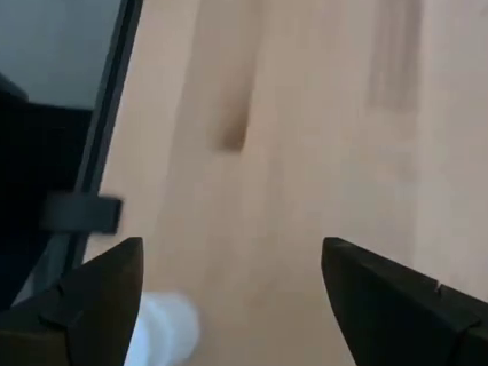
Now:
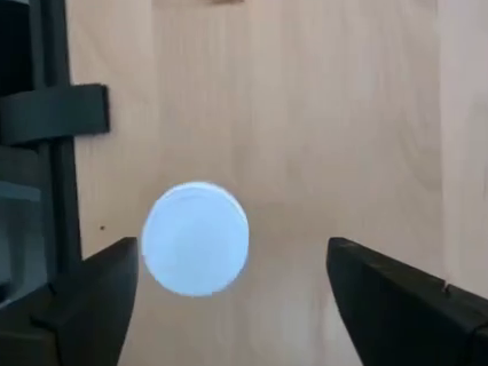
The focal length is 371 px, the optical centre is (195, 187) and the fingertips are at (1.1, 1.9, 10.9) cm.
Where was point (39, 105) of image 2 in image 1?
[73, 205]
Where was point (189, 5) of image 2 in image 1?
[200, 148]
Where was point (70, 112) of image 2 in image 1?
[91, 214]
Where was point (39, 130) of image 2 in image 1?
[68, 224]
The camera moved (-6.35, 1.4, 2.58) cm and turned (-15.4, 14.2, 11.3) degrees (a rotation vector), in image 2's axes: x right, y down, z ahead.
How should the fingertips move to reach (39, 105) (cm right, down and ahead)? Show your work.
In image 1: (73, 205)
Lens distortion: small
Corrected for the turn = (73, 205) rotated by (15.4, -14.2, -11.3) degrees = (-47, 137)
Parallax in x = -47 - 39 = -86 px
Pixels from centre = -47 - 195 = -242 px
Depth = (focal length * move right - pixels from centre * move ahead) / parallax = (371 * (-6.35) - (-242) * 2.58) / (-86) = (-2355.85 - (-624.36)) / (-86) = -1731.49 / (-86) = 20.1 cm
Right of the camera = (x - centre x) * depth / focal length = (39 - 195) * 20.1 / 371 = -8.5 cm
Down from the camera = (y - centre y) * depth / focal length = (105 - 187) * 20.1 / 371 = -4.4 cm
From the fingertips = (right, down, depth) - fingertips = (-8.5, -4.4, 20.1) - (1.1, 1.9, 10.9) = (-9.6, -6.3, 9.2) cm
Between the fingers? no
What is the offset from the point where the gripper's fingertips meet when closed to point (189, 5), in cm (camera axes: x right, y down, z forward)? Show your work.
In image 1: (200, 148)
Lens distortion: small
Corrected for the turn = (200, 148) rotated by (15.4, -14.2, -11.3) degrees = (84, 48)
Parallax in x = 84 - 189 = -105 px
Pixels from centre = 84 - 195 = -111 px
Depth = (focal length * move right - pixels from centre * move ahead) / parallax = (371 * (-6.35) - (-111) * 2.58) / (-105) = (-2355.85 - (-286.38)) / (-105) = -2069.47 / (-105) = 19.7 cm
Right of the camera = (x - centre x) * depth / focal length = (189 - 195) * 19.7 / 371 = -0.3 cm
Down from the camera = (y - centre y) * depth / focal length = (5 - 187) * 19.7 / 371 = -9.7 cm
From the fingertips = (right, down, depth) - fingertips = (-0.3, -9.7, 19.7) - (1.1, 1.9, 10.9) = (-1.4, -11.6, 8.8) cm
Between the fingers? no
